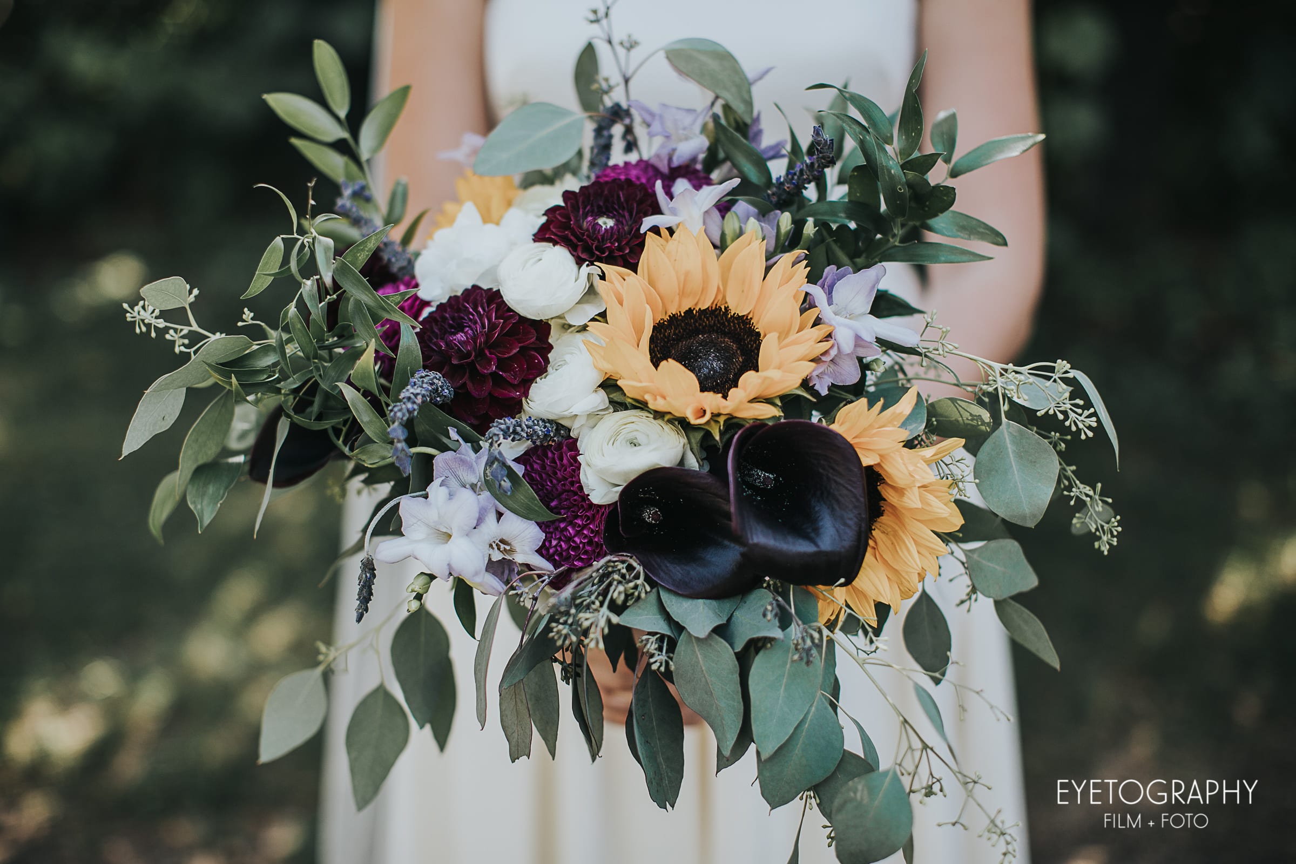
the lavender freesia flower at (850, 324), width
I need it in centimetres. 5.1 centimetres
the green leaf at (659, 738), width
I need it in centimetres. 2.1 centimetres
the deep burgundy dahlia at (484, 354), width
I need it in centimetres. 6.2 centimetres
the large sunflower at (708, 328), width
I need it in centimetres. 11.0 centimetres
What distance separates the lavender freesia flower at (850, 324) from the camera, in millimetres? 537 millimetres
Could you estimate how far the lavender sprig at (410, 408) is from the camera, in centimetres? 51.5 centimetres
